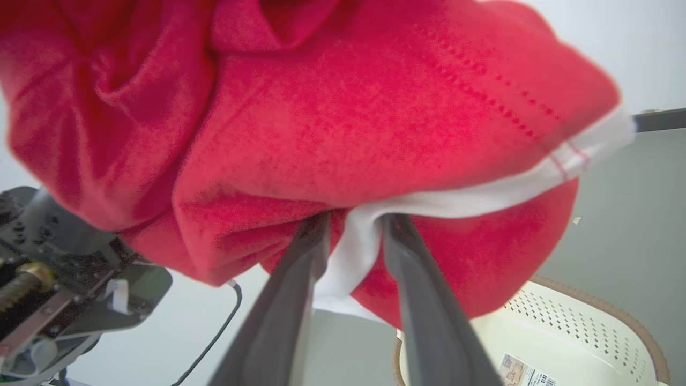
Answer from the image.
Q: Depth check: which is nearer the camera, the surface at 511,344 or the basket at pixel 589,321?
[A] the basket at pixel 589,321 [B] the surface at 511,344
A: A
